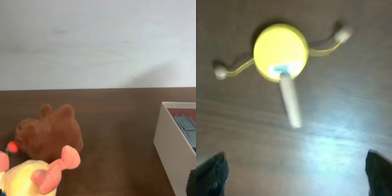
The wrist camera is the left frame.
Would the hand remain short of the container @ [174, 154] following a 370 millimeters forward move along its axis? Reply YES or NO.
NO
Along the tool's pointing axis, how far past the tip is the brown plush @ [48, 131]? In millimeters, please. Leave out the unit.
205
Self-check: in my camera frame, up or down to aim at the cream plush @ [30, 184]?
down
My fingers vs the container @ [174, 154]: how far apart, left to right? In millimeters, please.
right 119
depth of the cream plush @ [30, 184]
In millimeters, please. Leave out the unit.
233
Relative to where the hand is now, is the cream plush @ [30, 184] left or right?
left
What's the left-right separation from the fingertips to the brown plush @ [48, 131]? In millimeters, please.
left 75
